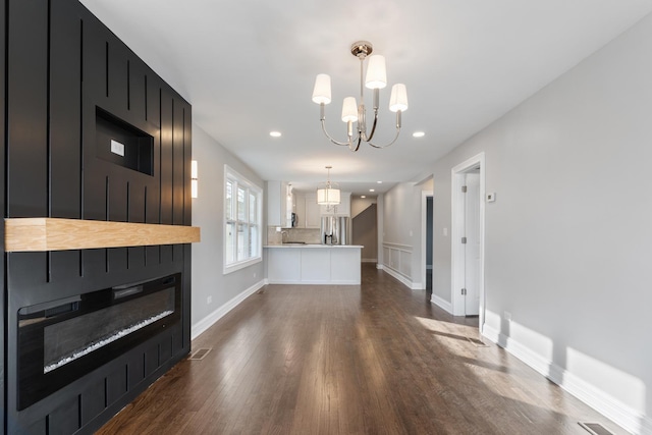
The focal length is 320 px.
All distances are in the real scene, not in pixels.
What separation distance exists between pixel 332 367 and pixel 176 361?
4.51ft

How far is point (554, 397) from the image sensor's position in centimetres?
229

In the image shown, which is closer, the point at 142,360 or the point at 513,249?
the point at 142,360

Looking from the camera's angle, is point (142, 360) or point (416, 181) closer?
point (142, 360)

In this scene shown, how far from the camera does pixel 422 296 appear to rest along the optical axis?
19.5 feet

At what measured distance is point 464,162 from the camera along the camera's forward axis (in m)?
4.27

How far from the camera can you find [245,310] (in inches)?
191

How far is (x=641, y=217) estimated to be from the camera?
1.85m

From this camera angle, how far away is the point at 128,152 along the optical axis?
2287 millimetres

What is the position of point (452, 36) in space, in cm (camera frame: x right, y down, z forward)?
(78, -112, 199)

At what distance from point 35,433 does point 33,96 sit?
158 cm

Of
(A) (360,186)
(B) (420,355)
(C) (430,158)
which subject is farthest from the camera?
(A) (360,186)

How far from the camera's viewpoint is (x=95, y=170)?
1860mm

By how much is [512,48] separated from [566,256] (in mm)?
1552

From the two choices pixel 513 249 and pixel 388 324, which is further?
pixel 388 324

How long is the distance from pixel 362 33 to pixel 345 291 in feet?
16.9

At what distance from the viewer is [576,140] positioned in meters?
2.36

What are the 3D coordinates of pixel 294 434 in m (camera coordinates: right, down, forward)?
(-0.18, 1.26, 1.87)

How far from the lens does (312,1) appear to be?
169cm

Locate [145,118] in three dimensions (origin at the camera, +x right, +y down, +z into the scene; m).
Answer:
(-1.32, -0.72, 2.35)

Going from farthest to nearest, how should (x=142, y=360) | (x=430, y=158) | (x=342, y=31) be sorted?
(x=430, y=158)
(x=142, y=360)
(x=342, y=31)

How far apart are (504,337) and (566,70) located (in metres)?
2.47

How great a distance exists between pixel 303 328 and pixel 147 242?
2.30 meters
